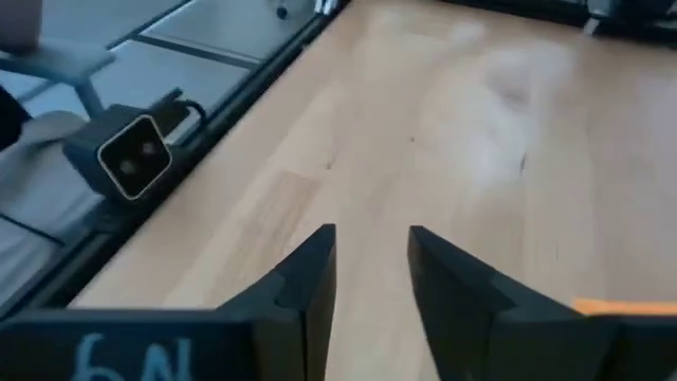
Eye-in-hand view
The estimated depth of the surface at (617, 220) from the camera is 234 mm.
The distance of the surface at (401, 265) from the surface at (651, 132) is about 269 mm.
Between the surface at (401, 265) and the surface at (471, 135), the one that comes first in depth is the surface at (401, 265).
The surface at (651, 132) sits 297 mm from the camera.
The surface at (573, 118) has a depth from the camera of 307 mm.
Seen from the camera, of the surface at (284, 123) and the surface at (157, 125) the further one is the surface at (284, 123).
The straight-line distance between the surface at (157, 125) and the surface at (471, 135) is 238 mm.
